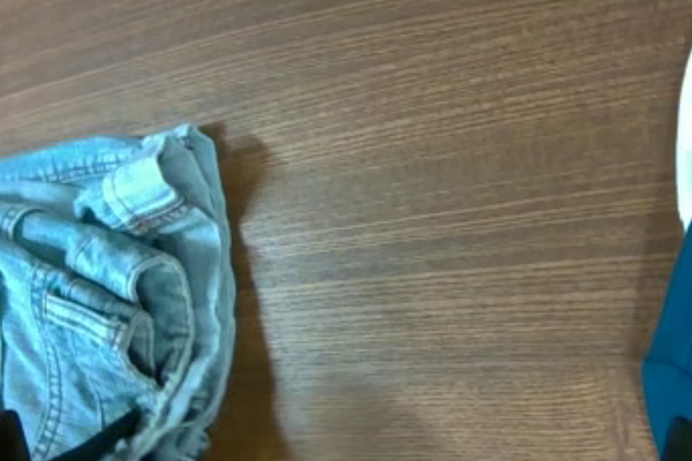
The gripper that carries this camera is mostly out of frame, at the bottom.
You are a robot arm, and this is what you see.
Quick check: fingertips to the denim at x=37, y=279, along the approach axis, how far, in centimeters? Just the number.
19.2

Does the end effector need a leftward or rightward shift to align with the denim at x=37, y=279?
left

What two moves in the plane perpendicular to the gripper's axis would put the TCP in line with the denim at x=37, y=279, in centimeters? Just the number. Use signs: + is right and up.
[-15.2, -8.8]

